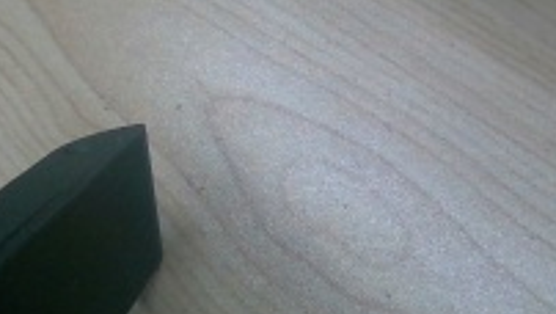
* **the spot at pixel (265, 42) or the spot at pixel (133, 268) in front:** The spot at pixel (133, 268).
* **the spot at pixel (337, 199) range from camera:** 110 mm.
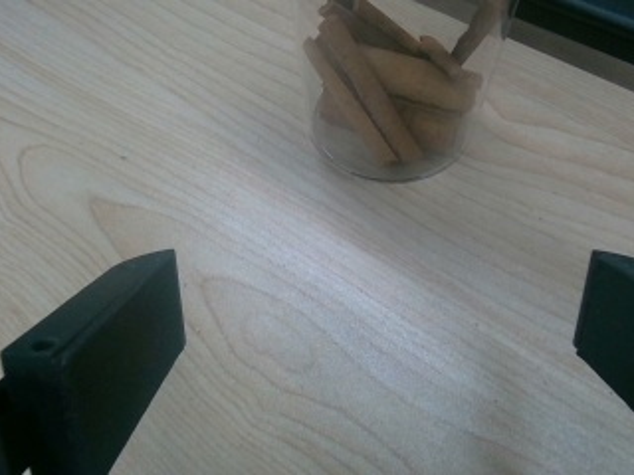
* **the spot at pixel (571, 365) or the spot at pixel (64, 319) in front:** The spot at pixel (64, 319).
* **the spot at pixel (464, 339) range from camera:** 133 mm.
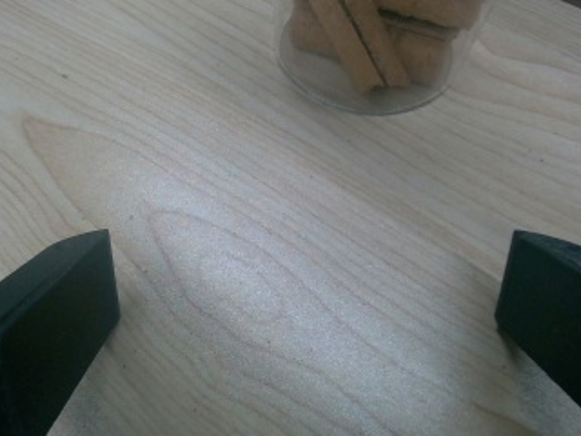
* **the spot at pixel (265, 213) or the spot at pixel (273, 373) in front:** The spot at pixel (273, 373).
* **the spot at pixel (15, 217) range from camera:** 114 mm.
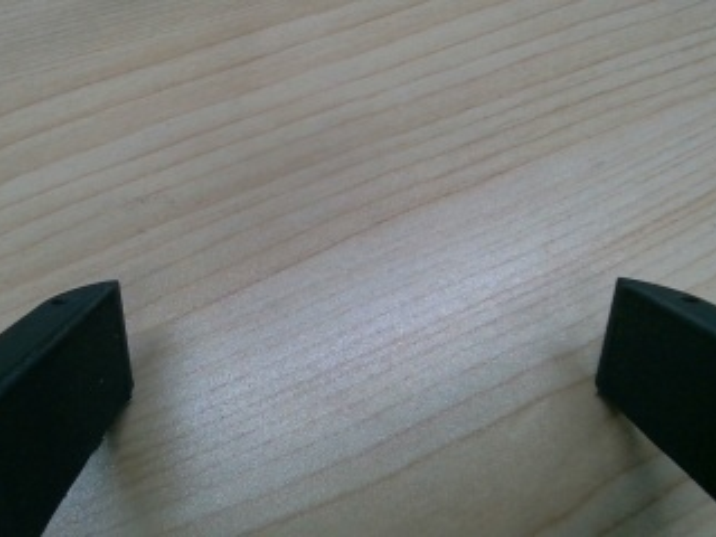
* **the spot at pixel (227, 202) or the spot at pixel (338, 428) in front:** The spot at pixel (338, 428).
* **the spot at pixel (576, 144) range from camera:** 142 mm.
